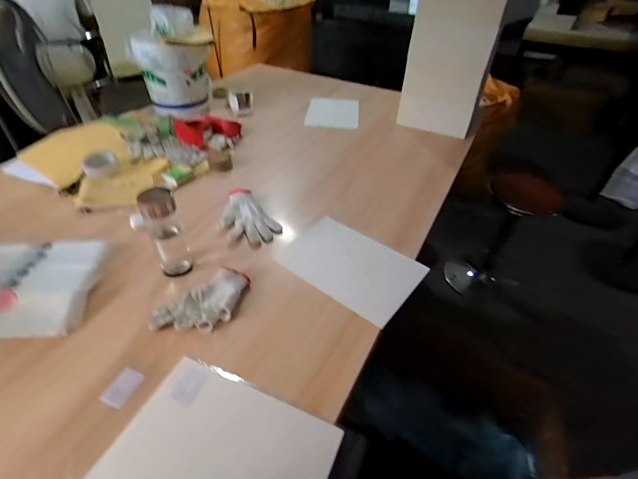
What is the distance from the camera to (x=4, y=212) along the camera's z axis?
90.5cm

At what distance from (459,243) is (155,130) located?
4.705 feet

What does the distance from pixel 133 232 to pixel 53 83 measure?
76.3cm

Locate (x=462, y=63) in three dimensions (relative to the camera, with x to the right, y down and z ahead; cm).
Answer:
(43.6, -53.7, 109.5)

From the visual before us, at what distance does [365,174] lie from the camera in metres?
1.444

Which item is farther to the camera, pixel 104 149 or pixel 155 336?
pixel 104 149

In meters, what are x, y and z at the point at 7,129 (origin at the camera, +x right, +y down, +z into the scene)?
(-1.835, -0.650, 2.121)

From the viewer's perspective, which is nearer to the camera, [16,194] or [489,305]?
[16,194]

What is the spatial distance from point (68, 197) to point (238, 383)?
726 millimetres

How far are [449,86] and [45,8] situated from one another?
6.662 feet

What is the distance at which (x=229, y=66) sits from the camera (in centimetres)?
215.9

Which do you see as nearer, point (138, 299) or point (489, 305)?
point (138, 299)

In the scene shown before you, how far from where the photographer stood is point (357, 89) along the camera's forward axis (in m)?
1.553

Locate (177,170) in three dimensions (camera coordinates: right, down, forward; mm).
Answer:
(-397, -192, 1008)

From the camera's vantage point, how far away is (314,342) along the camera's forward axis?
2.170ft

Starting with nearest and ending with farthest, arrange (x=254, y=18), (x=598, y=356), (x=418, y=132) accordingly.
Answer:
(x=418, y=132) < (x=598, y=356) < (x=254, y=18)

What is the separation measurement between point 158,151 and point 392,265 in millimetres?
783

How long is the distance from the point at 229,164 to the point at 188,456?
30.50 inches

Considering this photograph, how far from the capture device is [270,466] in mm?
513

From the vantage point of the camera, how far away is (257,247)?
2.726ft

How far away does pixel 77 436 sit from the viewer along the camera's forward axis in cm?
52.8

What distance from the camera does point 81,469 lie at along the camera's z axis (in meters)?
0.492

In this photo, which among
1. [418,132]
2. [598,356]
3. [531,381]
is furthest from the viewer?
[598,356]
